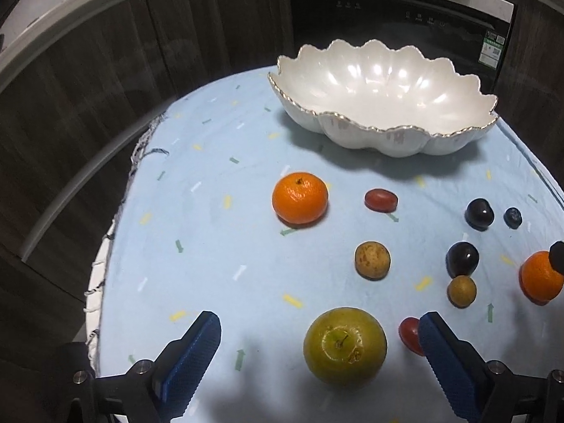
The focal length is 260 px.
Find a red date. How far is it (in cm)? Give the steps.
Position in the image: (380, 200)
Opposite edges: (364, 196), (397, 204)
Size in the image = sqrt((397 - 364)**2 + (204 - 196)**2) = 34 px
Real size ~ 3.0 cm
Distance from the camera = focal length * real size / size in the image = 260 * 3.0 / 34 = 22.9 cm
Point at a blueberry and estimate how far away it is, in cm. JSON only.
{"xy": [513, 216], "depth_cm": 20.0}
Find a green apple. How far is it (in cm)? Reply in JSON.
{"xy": [345, 344], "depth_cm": 12.6}
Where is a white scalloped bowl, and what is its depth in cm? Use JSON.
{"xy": [405, 132], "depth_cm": 18.4}
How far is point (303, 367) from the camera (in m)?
0.155
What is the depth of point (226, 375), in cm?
15.1
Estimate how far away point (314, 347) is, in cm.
13.0
